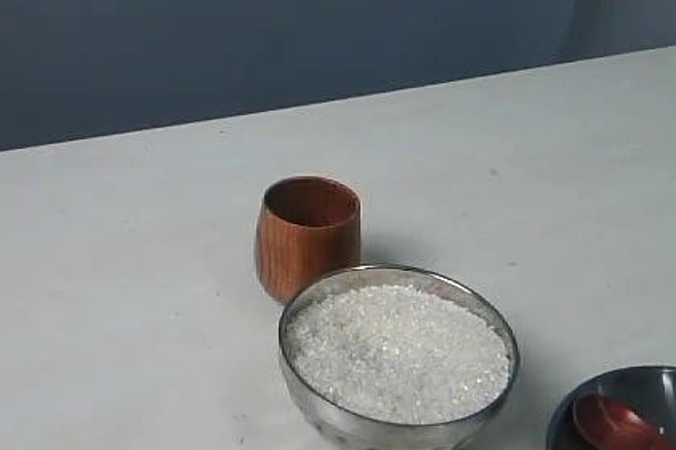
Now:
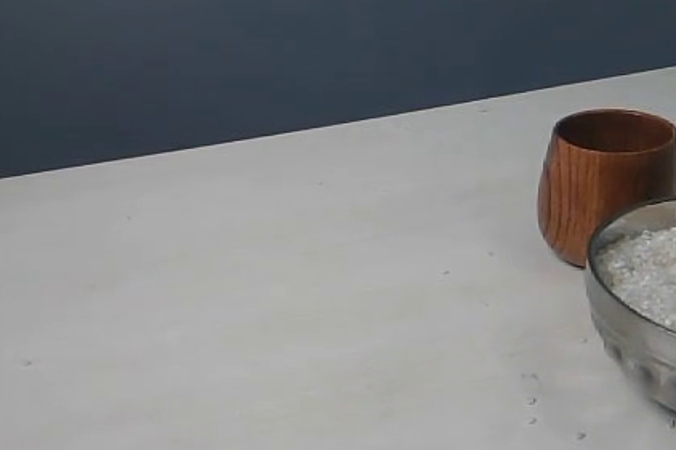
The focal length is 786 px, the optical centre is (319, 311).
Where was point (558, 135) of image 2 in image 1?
[266, 204]
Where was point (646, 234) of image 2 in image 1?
[330, 298]
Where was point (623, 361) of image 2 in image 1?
[304, 414]
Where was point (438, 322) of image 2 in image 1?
[167, 366]
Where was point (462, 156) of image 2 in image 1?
[199, 184]
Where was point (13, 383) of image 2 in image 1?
out of view
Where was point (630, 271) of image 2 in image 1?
[313, 335]
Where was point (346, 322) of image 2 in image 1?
[85, 369]
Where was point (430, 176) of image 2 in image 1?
[169, 207]
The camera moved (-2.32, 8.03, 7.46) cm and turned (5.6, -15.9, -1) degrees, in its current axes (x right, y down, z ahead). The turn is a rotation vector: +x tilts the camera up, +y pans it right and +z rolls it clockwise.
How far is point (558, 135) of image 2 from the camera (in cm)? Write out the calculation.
Match in image 1: (266, 204)
Lens distortion: small
Without the rotation = (266, 204) rotated by (-5.6, 15.9, 1) degrees = (488, 282)
Parallax in y = 282 - 135 = 147 px
Pixels from centre = 282 - 311 = -29 px
Depth = (focal length * move down - pixels from centre * move ahead) / parallax = (786 * 8.03 - (-29) * 7.46) / 147 = (6311.58 - (-216.34)) / 147 = 6527.92 / 147 = 44.4 cm
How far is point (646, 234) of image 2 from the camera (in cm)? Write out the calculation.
Match in image 1: (330, 298)
Lens distortion: small
Without the rotation = (330, 298) rotated by (-5.6, 15.9, 1) degrees = (555, 379)
Parallax in y = 379 - 234 = 145 px
Pixels from centre = 379 - 311 = 68 px
Depth = (focal length * move down - pixels from centre * move ahead) / parallax = (786 * 8.03 - 68 * 7.46) / 145 = (6311.58 - 507.28) / 145 = 5804.3 / 145 = 40.0 cm
